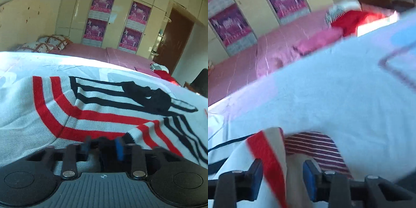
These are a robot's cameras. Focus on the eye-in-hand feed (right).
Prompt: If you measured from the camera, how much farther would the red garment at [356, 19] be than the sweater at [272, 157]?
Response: 88.8 centimetres.

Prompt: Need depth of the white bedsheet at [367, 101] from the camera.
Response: 20.7 centimetres.

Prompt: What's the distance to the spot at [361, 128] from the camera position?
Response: 18.3 centimetres.

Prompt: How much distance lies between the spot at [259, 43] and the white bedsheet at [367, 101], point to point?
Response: 159.2 centimetres.

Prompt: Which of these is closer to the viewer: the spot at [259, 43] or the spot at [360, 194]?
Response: The spot at [360, 194].

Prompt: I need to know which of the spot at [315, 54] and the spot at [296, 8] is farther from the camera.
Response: The spot at [296, 8].

